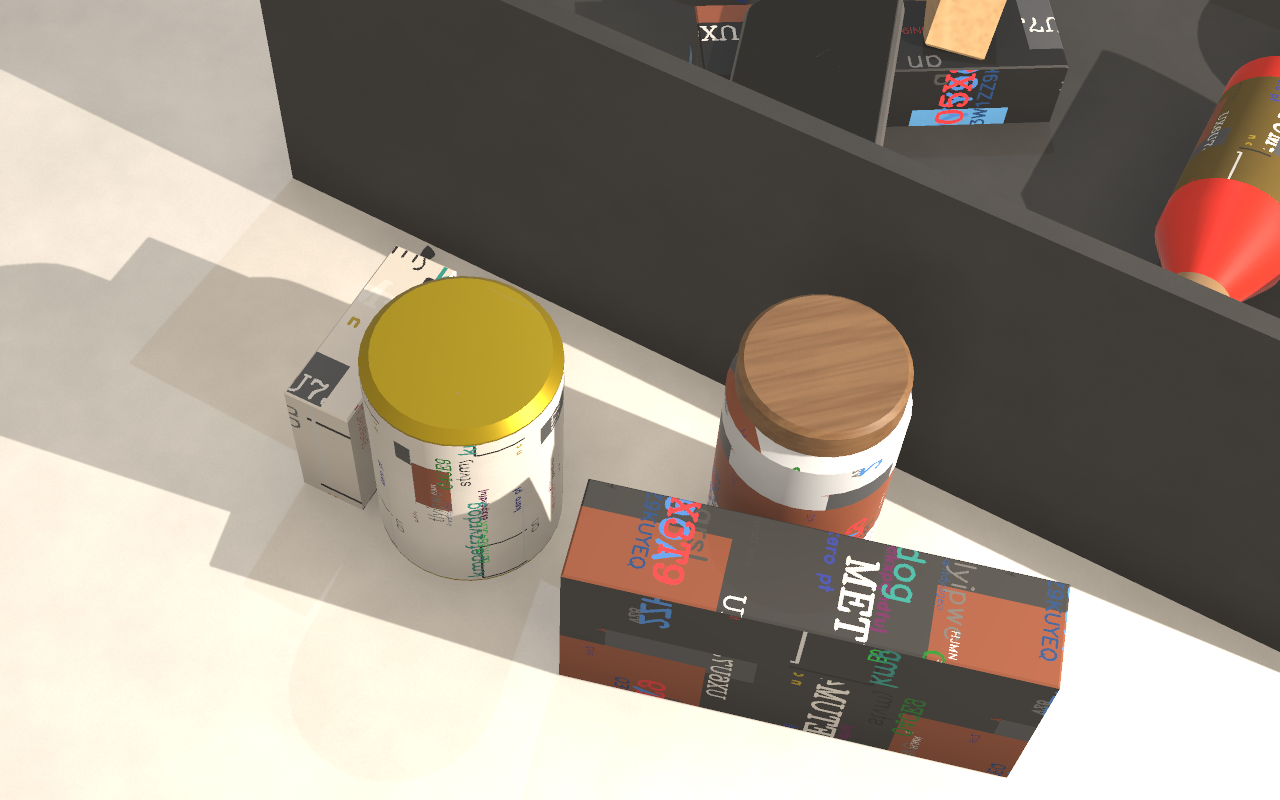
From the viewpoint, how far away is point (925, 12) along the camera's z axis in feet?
2.707

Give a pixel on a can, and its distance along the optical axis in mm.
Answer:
[465,425], 607 mm

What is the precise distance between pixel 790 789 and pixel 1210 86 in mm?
429

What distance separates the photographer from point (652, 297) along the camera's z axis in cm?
73.2

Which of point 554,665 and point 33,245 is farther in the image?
point 33,245

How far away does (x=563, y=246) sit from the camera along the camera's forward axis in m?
0.737

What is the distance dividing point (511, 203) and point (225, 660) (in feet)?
0.721

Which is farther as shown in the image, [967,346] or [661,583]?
[967,346]

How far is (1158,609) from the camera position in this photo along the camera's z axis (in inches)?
27.69

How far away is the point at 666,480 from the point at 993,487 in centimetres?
13.4

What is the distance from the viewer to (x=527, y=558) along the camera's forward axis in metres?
0.695

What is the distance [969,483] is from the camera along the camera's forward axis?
716 millimetres

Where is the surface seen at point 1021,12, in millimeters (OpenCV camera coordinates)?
(181, -184, 829)

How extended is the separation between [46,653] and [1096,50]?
568 mm

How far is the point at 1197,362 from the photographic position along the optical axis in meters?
0.595

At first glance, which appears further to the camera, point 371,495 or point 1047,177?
point 1047,177

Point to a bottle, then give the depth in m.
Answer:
[1231, 192], 0.748 m

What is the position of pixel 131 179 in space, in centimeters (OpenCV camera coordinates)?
(-23.4, -10.1, 80.2)

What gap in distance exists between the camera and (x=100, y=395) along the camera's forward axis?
2.418ft
